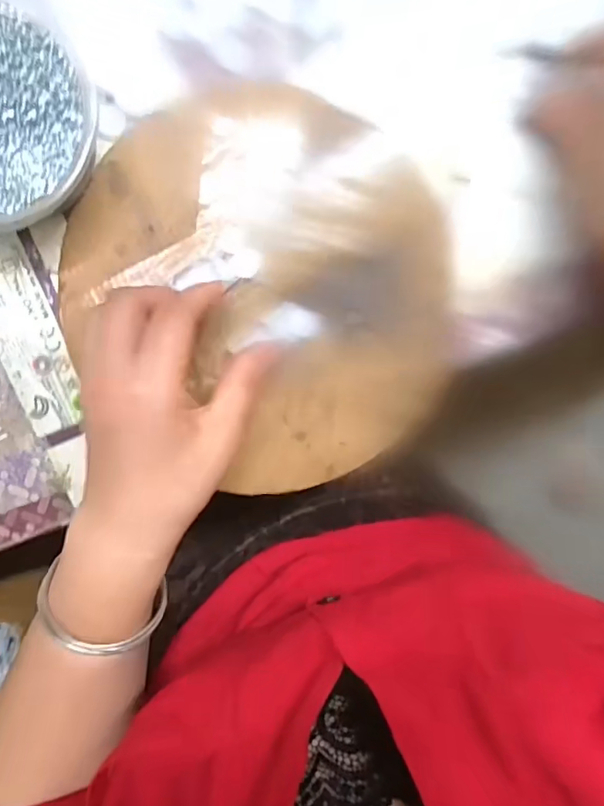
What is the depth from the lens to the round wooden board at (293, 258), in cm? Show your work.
Edges: (251, 83), (251, 496)
Actual size parallel to the image plane: about 24.1 cm
Size in pixels = 496 - 83 = 413 px
Focal length: about 510 px
Distance = focal length * actual size / size in pixels = 510 * 24.1 / 413 = 29.8 cm
